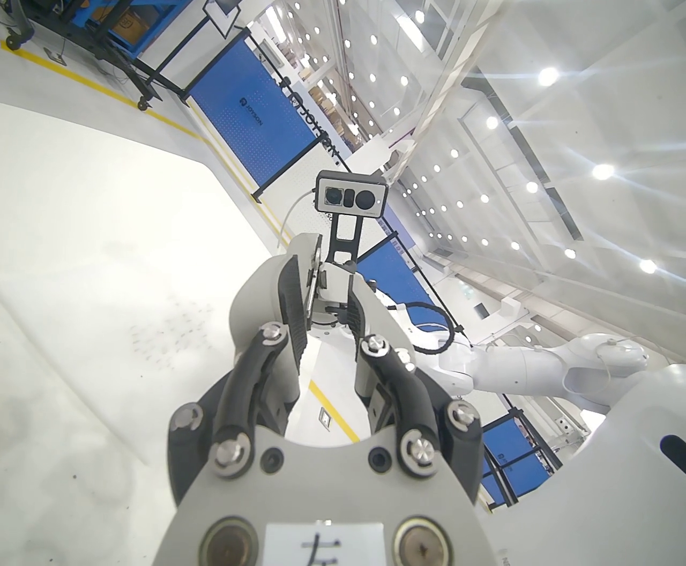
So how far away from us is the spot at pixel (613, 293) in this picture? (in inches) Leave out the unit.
163.3
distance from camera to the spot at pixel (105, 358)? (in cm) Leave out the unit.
23.2
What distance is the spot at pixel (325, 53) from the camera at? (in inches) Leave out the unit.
233.3
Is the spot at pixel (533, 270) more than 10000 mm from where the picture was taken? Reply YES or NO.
NO
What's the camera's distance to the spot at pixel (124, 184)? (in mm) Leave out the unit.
379
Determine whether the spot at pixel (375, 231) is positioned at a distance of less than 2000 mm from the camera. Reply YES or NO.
NO
